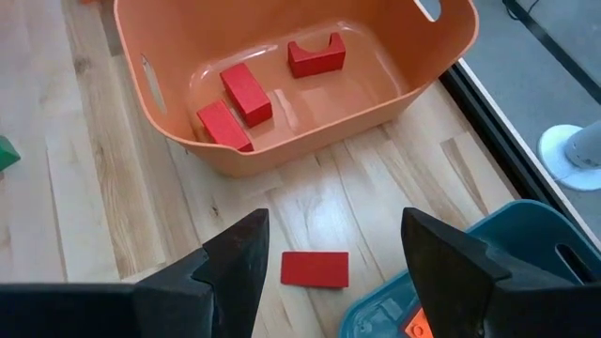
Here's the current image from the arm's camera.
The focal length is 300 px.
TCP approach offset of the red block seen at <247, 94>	9.0 inches
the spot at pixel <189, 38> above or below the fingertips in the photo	above
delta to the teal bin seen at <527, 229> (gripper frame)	right 7.1 inches, down 3.1 inches and forward 5.0 inches
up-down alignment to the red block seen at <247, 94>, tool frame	up 0.8 inches
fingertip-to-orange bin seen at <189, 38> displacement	left 5.3 inches, up 3.0 inches and forward 10.3 inches
